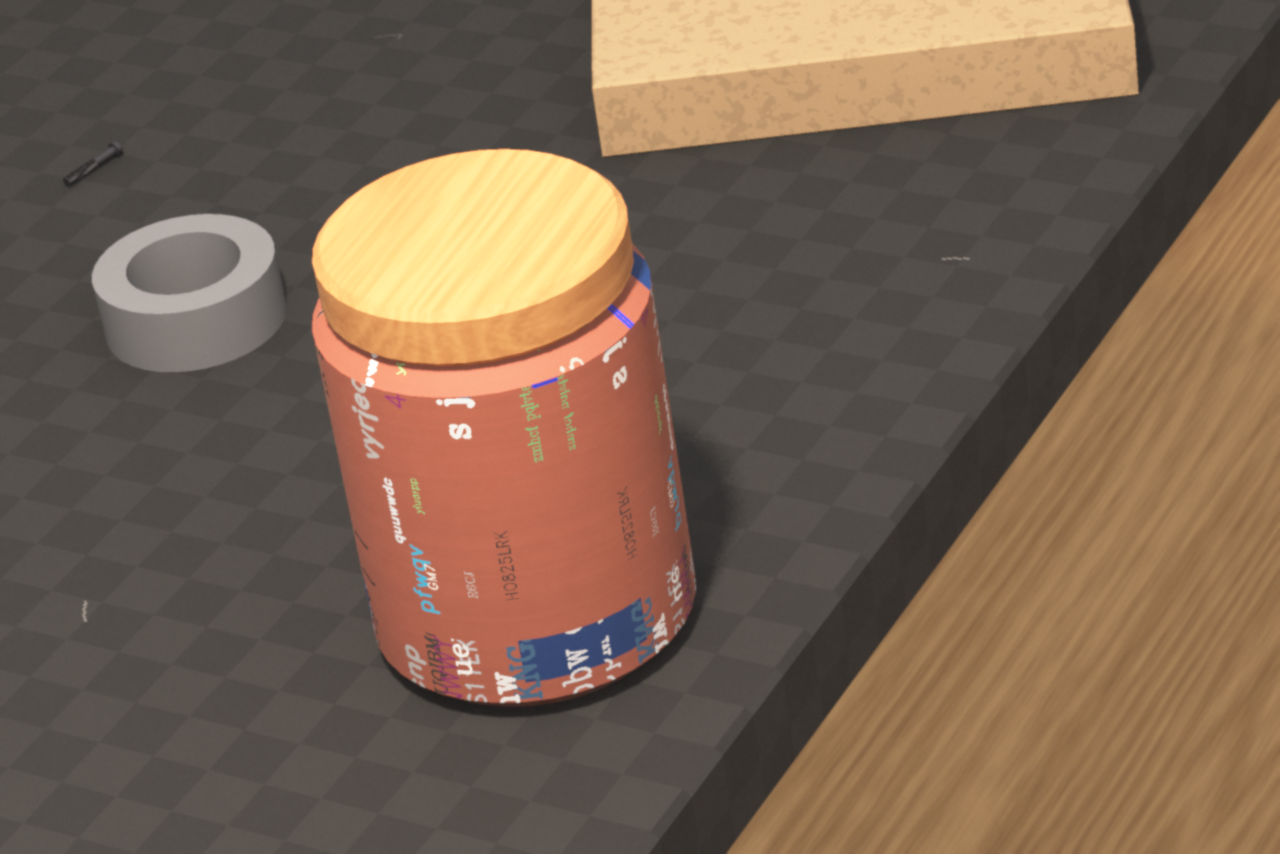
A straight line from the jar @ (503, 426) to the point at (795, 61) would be twenty-seven centimetres long.
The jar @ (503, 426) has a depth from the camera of ninety-one centimetres.
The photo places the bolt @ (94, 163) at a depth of one hundred twenty centimetres.
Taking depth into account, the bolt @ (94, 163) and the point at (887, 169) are twenty-four centimetres apart.
